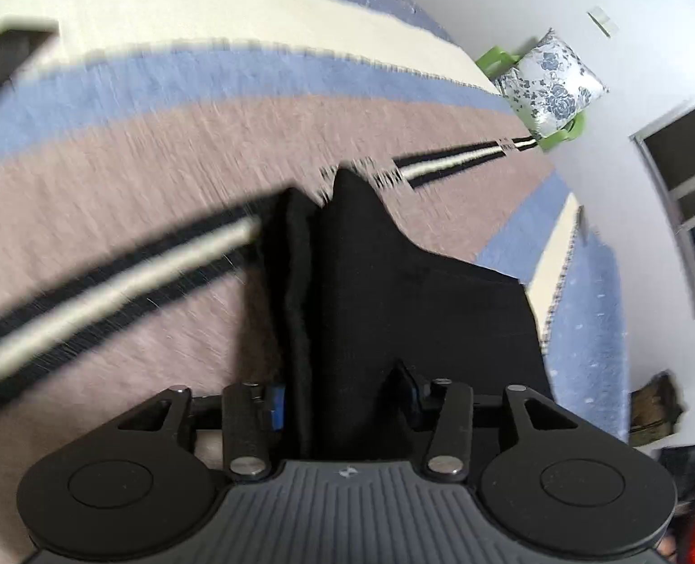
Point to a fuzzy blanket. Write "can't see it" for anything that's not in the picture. x=171, y=175
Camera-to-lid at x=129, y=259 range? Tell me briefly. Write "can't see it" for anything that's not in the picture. can't see it
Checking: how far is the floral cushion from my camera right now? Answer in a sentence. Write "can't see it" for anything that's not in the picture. Relative to the camera, the floral cushion sits at a depth of 44 in.
